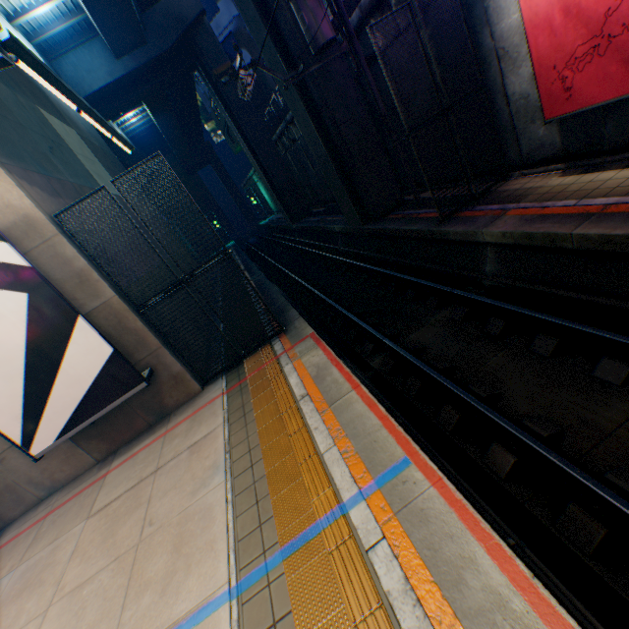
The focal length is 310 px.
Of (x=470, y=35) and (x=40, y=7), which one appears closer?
(x=470, y=35)

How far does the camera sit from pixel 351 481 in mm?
3703

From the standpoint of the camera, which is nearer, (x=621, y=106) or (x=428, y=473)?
(x=428, y=473)

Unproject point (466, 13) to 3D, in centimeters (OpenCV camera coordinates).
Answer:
(363, -720, 752)

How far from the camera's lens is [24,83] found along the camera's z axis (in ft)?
34.6

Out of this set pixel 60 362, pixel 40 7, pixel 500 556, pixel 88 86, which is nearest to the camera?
pixel 500 556

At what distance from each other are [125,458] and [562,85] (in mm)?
11993

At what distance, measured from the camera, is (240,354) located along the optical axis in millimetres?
8086

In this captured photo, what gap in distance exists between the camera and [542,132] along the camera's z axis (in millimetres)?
7617

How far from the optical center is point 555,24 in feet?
18.6

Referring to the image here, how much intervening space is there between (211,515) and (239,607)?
1361 mm

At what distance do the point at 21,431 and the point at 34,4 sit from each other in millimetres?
20180

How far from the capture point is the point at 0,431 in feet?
20.2

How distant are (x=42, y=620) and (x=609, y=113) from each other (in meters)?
12.9

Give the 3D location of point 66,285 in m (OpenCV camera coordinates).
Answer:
(-5.14, -0.60, 6.51)

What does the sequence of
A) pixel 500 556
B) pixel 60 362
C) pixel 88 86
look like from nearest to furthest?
pixel 500 556
pixel 60 362
pixel 88 86

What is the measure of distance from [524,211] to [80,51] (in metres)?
25.3

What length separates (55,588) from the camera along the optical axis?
4805mm

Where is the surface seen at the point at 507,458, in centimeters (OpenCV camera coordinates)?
(250, 187, 407)

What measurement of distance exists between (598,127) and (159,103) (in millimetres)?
32277

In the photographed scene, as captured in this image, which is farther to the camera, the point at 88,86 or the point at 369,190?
the point at 88,86

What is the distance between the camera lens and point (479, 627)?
7.34ft

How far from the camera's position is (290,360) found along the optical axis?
22.7 ft
